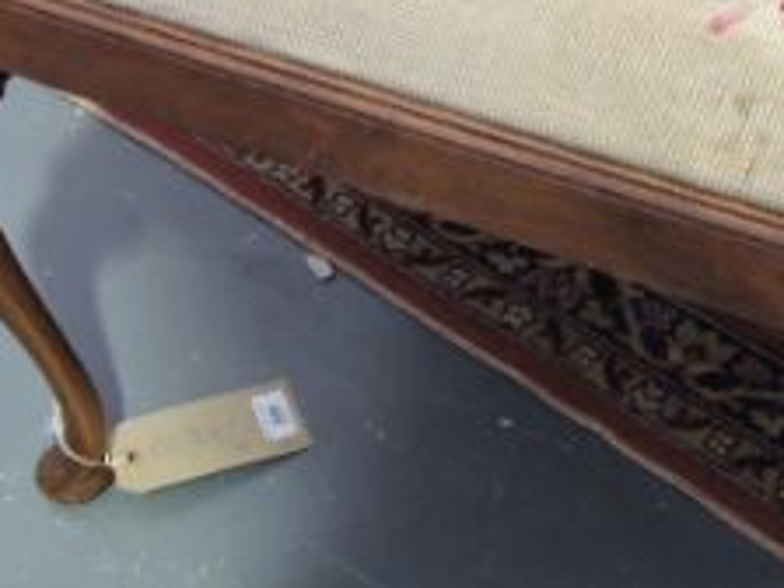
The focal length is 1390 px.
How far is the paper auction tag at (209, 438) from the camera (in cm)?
105.6
